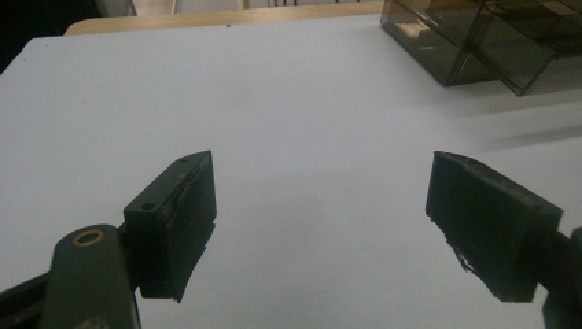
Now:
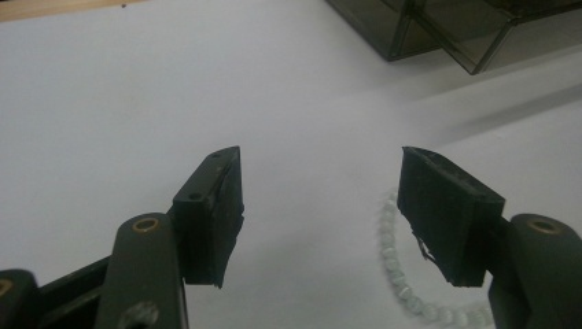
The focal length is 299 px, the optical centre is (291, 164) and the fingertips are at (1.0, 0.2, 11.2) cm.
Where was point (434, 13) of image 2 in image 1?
[489, 49]
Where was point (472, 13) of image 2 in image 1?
[522, 49]
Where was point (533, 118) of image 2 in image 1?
[571, 140]
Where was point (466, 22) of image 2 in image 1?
[516, 56]
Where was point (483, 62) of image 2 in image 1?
[529, 86]
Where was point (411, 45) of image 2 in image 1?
[466, 75]
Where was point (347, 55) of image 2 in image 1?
[410, 79]
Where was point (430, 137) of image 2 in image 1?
[473, 147]
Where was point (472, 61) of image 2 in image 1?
[519, 86]
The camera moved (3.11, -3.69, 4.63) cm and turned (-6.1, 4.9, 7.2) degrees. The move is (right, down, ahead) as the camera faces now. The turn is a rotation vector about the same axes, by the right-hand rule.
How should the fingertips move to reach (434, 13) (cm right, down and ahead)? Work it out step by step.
Same point in image 1: (489, 49)
Lens distortion: small
Corrected for the turn = (489, 49) rotated by (6.1, -4.9, -7.2) degrees = (445, -5)
Disparity in y = -5 - 13 = -18 px
Pixels from centre = -5 - 164 = -169 px
Depth = (focal length * move down - pixels from centre * move ahead) / disparity = (299 * (-3.69) - (-169) * 4.63) / (-18) = (-1103.31 - (-782.47)) / (-18) = -320.84 / (-18) = 17.8 cm
Right of the camera: about 8.6 cm
Down from the camera: about -9.2 cm
From the fingertips = (right, down, depth) - fingertips = (8.6, -9.2, 17.8) - (1.0, 0.2, 11.2) = (7.6, -9.4, 6.6) cm
Between the fingers? no
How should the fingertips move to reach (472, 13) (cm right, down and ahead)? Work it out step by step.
Same point in image 1: (522, 49)
Lens distortion: small
Corrected for the turn = (522, 49) rotated by (6.1, -4.9, -7.2) degrees = (477, -8)
Disparity in y = -8 - 13 = -21 px
Pixels from centre = -8 - 164 = -172 px
Depth = (focal length * move down - pixels from centre * move ahead) / disparity = (299 * (-3.69) - (-172) * 4.63) / (-21) = (-1103.31 - (-796.36)) / (-21) = -306.95 / (-21) = 14.6 cm
Right of the camera: about 9.0 cm
Down from the camera: about -7.6 cm
From the fingertips = (right, down, depth) - fingertips = (9.0, -7.6, 14.6) - (1.0, 0.2, 11.2) = (8.0, -7.8, 3.4) cm
Between the fingers? no
